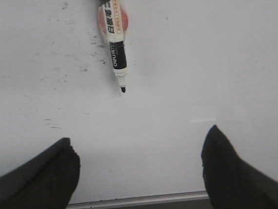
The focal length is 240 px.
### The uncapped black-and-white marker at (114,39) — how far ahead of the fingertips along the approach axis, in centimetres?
13.4 cm.

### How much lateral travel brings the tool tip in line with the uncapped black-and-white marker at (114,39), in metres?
Left: 0.022 m.

